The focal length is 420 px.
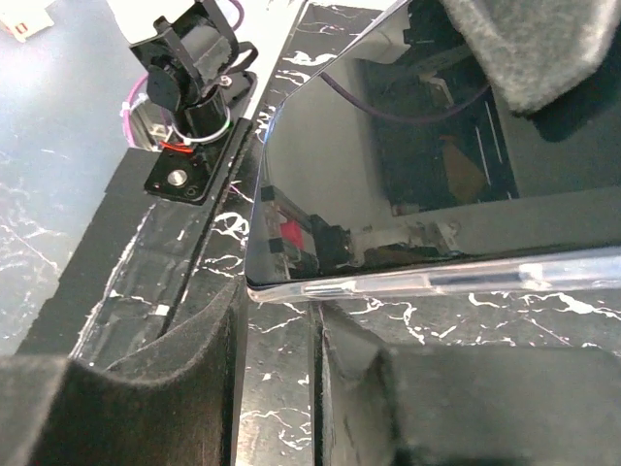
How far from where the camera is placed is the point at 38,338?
0.372 meters

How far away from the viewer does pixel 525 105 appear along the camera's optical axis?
0.062 m

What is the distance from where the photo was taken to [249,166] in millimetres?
460

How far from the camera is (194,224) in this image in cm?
42.8

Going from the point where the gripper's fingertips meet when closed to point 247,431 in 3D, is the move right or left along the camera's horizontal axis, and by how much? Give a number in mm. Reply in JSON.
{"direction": "left", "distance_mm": 38}

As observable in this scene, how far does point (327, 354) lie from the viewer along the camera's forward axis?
0.262 ft

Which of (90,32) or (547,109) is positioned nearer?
(547,109)

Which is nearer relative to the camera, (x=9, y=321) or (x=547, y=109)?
(x=547, y=109)

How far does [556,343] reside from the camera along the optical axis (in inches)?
14.04

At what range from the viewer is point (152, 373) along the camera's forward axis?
0.065 m

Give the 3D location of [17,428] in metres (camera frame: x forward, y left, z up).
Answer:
(0.030, 0.022, -0.014)

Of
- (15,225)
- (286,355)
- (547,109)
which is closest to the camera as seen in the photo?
(547,109)

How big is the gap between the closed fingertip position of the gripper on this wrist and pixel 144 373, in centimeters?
8.6

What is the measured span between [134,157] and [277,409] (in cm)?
31.7

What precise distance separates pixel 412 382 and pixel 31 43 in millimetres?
742

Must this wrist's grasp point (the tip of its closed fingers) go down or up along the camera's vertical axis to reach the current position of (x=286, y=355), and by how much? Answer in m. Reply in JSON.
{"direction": "down", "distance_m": 0.086}

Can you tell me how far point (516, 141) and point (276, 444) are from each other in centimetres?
31.9

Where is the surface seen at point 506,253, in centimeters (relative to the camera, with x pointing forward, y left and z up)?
(6.7, -3.1, -0.3)

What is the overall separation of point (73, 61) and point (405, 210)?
62.5cm

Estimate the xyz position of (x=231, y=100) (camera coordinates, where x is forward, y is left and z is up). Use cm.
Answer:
(50.5, 9.6, 15.9)

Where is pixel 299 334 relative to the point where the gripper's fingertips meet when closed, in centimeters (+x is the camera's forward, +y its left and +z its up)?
(21.8, -0.1, -7.0)

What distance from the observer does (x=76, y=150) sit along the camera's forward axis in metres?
0.483

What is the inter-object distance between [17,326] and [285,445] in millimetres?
269

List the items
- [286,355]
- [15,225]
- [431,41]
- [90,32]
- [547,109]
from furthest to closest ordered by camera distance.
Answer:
[90,32] > [15,225] > [286,355] > [431,41] > [547,109]

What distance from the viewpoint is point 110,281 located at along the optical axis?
15.68 inches

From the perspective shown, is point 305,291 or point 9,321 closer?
point 305,291
